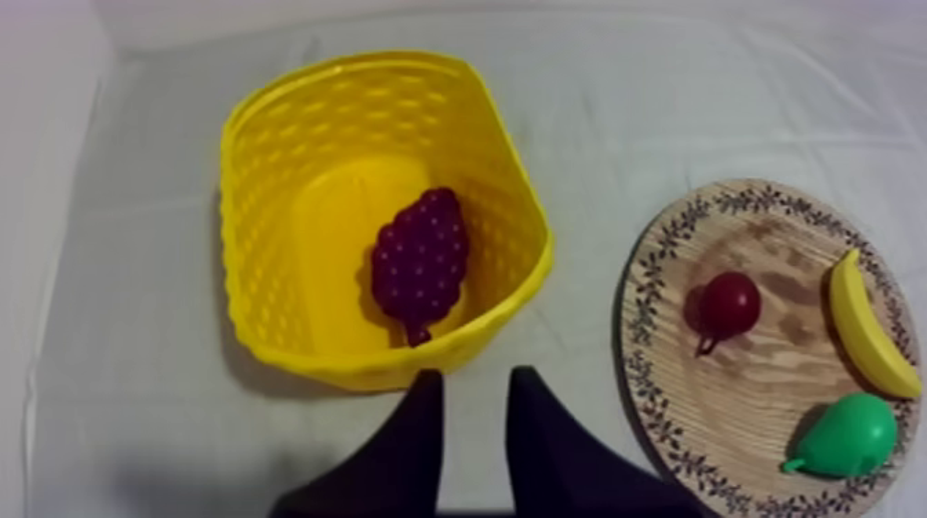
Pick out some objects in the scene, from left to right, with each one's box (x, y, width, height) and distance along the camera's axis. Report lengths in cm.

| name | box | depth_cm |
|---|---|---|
| yellow plastic basket | [221, 51, 331, 340] | 43.7 |
| purple toy grapes | [372, 187, 97, 160] | 36.9 |
| round wooden plate | [621, 180, 298, 338] | 36.3 |
| red toy fruit | [698, 271, 63, 83] | 36.6 |
| green toy fruit | [782, 393, 116, 84] | 29.8 |
| yellow toy banana | [829, 249, 92, 149] | 35.2 |

